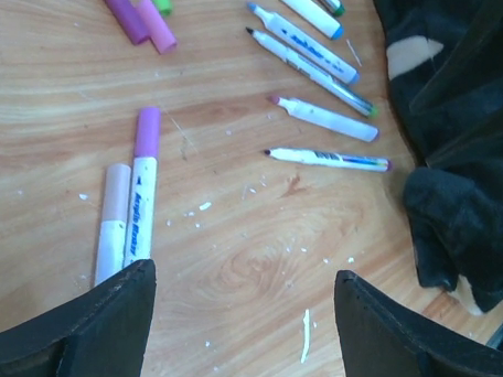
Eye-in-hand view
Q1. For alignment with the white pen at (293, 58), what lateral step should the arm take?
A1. 3 cm right, more or less.

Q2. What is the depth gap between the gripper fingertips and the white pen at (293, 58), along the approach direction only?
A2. About 21 cm.

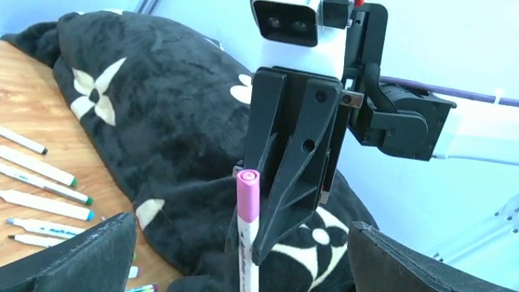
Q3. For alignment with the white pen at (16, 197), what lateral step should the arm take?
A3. 25 cm left, more or less.

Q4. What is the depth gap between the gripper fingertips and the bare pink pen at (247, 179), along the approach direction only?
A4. About 4 cm.

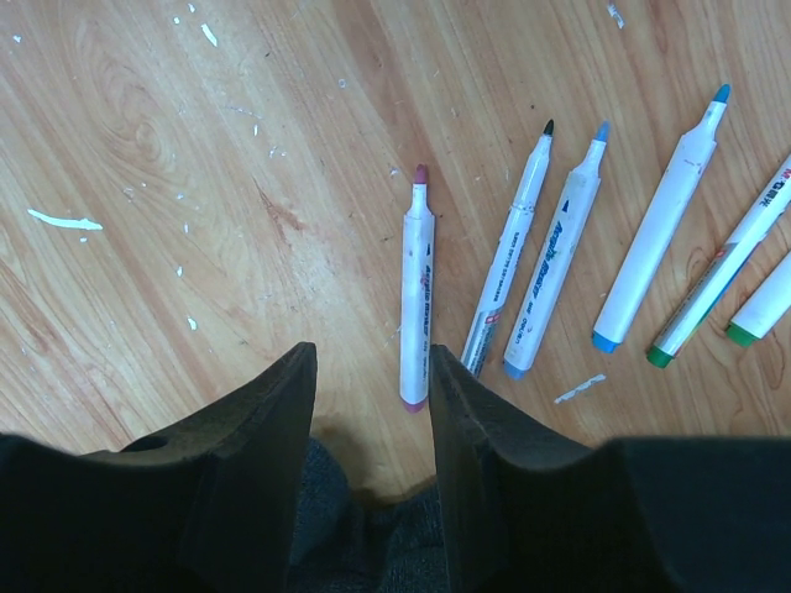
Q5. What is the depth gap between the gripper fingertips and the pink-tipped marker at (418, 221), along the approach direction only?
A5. About 7 cm.

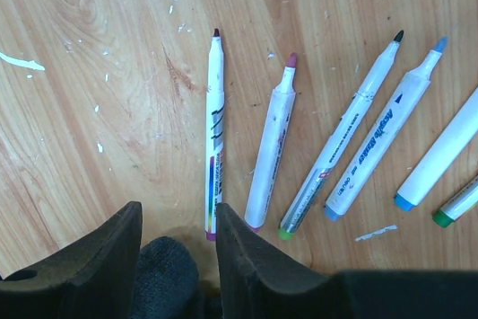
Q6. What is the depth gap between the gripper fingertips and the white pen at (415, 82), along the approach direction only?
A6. About 6 cm.

